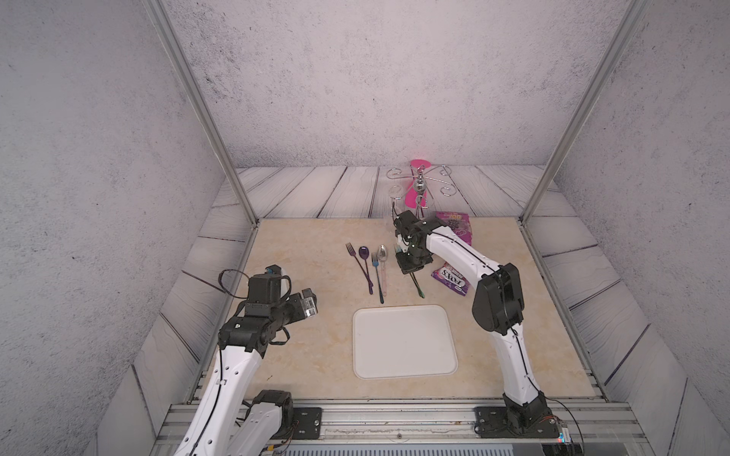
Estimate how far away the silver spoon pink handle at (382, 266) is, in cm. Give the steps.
True size ≈ 17.0 cm
Opposite edges: (382, 244), (382, 288)
Apparent size = 288 − 244 = 44 px
Focal length ≈ 290 px
Depth = focal length × true size / apparent size = 290 × 17.0 / 44 = 112.0 cm
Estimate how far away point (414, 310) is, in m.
0.952
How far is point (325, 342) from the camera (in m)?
0.892
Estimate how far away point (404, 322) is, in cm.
92.9
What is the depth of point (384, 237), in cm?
117.5
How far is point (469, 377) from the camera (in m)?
0.825
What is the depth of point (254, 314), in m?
0.570
